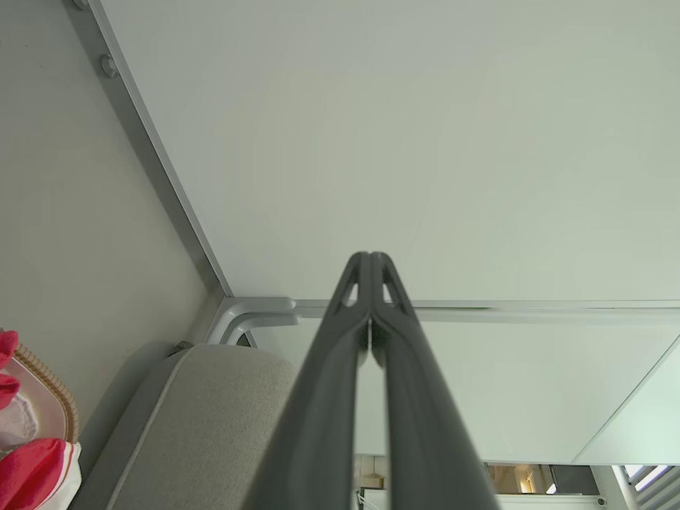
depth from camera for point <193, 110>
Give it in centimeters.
63 cm
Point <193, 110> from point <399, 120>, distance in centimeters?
37 cm
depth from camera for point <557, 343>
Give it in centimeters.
83 cm
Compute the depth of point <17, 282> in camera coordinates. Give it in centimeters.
49 cm
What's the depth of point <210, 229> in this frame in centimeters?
78 cm
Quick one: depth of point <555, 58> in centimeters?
51 cm
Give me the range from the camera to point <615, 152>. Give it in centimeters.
57 cm
